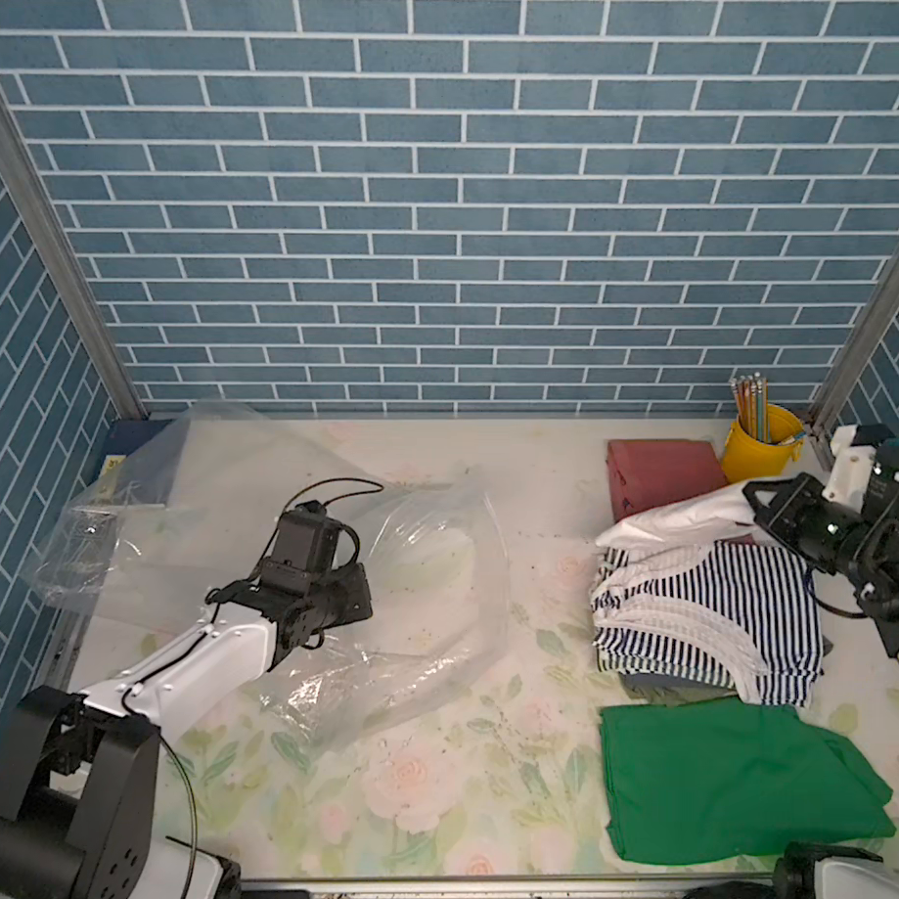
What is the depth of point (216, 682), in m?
0.559
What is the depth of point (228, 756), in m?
0.868
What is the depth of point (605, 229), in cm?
99.7
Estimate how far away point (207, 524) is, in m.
1.094
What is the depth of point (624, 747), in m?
0.848
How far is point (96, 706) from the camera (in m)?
0.470
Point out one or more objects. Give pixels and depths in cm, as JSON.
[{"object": "bright green garment", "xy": [695, 779], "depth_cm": 84.9}, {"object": "coloured pencils bundle", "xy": [750, 390], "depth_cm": 104.3}]
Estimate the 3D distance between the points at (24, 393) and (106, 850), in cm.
72.9
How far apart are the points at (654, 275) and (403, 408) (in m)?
0.468
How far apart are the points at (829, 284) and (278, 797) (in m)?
1.038
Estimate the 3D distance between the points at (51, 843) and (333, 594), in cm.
37.8
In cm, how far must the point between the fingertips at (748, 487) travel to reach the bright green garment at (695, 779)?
35.1
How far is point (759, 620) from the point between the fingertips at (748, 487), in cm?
21.3
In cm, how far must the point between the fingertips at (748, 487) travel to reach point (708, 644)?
21.9
